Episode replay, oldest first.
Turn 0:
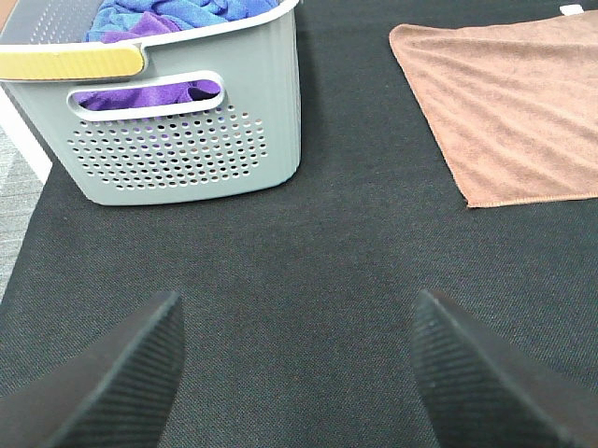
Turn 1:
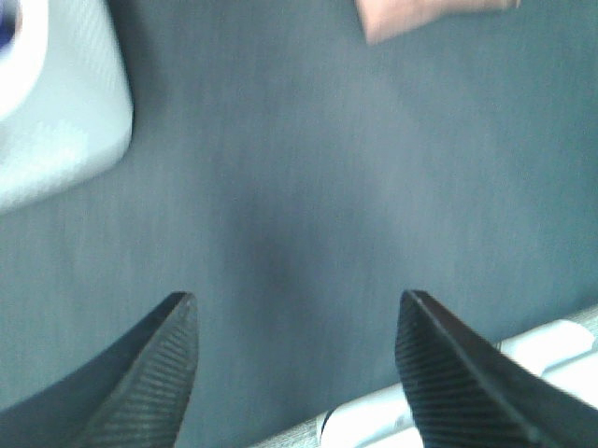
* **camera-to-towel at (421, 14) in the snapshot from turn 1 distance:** 44 cm
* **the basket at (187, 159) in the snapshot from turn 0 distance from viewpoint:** 43 cm
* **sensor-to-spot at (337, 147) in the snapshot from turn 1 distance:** 42 cm
